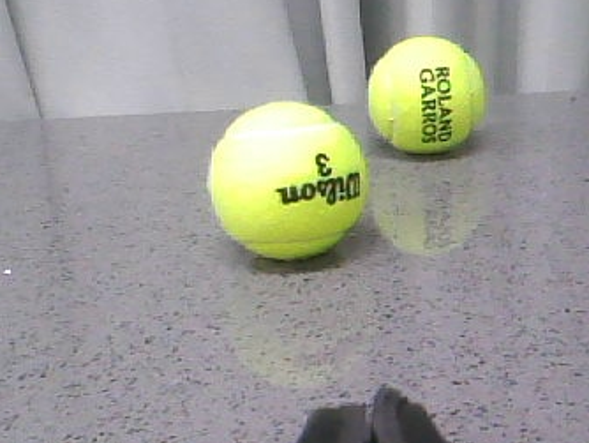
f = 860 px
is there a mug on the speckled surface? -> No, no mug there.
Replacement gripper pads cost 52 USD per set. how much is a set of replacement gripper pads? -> 52 USD
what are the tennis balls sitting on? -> A grey speckled surface
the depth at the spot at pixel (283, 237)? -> 14.1 in
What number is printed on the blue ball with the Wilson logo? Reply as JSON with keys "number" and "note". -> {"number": 3, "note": "the ball is yellow-green, not blue"}
